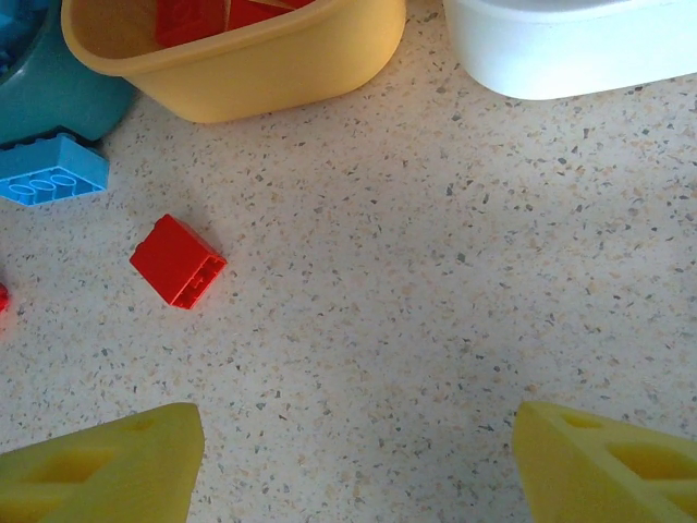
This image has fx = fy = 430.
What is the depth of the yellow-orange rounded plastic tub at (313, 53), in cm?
19.3
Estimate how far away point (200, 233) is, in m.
0.225
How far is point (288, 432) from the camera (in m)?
0.186
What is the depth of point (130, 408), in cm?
21.2
